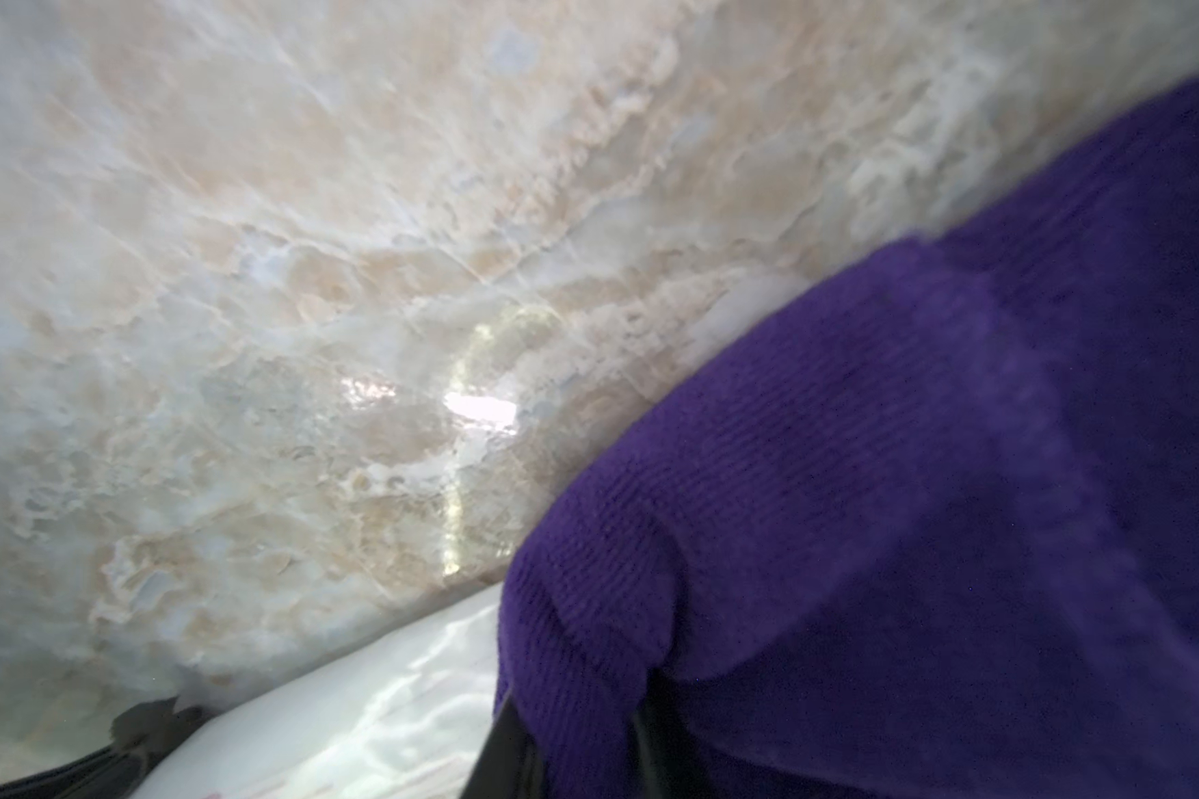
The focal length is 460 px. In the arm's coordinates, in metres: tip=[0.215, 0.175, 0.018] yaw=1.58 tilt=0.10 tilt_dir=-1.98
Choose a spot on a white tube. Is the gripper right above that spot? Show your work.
White tube: at (365, 739)
Spot straight below the gripper: (609, 625)
Offset right in the image ≈ -0.054 m
Offset up in the image ≈ -0.023 m
Image right, in the arm's axes = (cos(yaw), sin(yaw)) = (cos(1.58), sin(1.58)) = (-0.009, 1.000)
Image up, in the arm's axes = (-sin(yaw), cos(yaw)) = (-1.000, -0.009)
Move = offset right * image right + offset up * image up = -0.054 * (-0.009, 1.000) + (-0.023) * (-1.000, -0.009) = (0.023, -0.054) m
Target = tip + move = (0.215, 0.175) + (0.023, -0.054) = (0.238, 0.121) m
Length of the move = sqrt(0.023^2 + (-0.054)^2) = 0.059 m
Lined up (within 0.02 m)? 0.059 >= 0.02, so no
